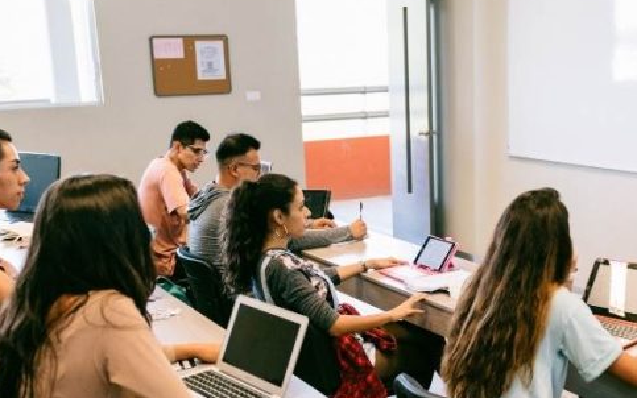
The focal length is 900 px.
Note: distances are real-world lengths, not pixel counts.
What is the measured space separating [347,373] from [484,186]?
4.07 m

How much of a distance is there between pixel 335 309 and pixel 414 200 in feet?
14.9

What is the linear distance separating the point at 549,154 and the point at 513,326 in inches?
156

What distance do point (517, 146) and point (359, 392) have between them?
3727 mm

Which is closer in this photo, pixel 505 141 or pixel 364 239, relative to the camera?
pixel 364 239

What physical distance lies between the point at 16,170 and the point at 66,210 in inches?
39.1

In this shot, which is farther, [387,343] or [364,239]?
[364,239]

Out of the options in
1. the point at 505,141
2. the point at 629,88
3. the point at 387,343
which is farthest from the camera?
the point at 505,141

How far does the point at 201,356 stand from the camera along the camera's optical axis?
2327 mm

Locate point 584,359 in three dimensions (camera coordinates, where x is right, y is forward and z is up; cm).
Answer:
(62, 200, -37)

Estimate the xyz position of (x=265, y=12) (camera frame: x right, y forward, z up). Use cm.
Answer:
(-38, 695, 139)

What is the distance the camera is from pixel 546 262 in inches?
80.3

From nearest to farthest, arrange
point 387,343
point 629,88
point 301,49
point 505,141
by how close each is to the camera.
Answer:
point 387,343 < point 629,88 < point 505,141 < point 301,49

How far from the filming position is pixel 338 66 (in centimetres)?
986

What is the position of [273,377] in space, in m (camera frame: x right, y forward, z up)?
(-0.10, 2.08, -0.42)

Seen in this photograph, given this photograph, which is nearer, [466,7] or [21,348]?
[21,348]

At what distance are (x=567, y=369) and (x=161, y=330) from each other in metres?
1.21

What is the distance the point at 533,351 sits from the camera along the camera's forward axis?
202 cm

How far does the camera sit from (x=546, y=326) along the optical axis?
203 cm

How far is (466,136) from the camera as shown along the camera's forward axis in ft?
21.9

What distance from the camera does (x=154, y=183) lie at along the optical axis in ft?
14.0

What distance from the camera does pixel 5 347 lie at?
1.67m

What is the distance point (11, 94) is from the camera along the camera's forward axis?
6.47m
